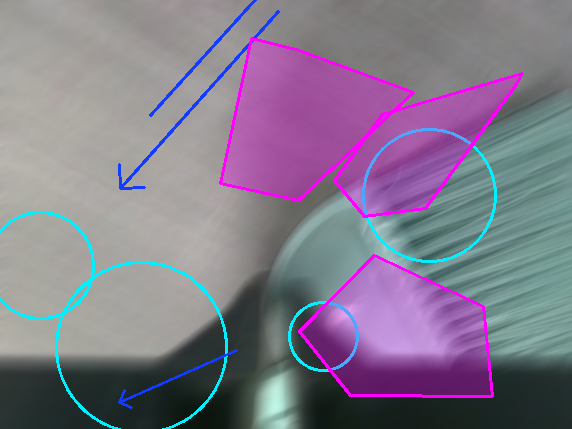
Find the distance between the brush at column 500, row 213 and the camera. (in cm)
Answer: Approximately 14.2 cm.
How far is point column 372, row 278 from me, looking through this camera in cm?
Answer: Approximately 14.8 cm.
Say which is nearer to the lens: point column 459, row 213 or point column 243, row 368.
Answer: Point column 243, row 368.
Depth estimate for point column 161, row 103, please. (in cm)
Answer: Approximately 14.0 cm.
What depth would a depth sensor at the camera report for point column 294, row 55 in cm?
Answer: Approximately 13.4 cm.
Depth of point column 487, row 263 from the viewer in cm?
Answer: Approximately 14.6 cm.
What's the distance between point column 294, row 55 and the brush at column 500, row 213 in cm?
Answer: Approximately 8.1 cm.
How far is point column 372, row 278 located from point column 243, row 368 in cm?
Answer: Approximately 7.4 cm.
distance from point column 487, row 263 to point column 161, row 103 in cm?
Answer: Approximately 11.6 cm.
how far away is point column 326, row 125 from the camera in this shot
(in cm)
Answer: Approximately 14.0 cm.
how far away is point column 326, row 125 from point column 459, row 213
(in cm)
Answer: Approximately 5.0 cm.
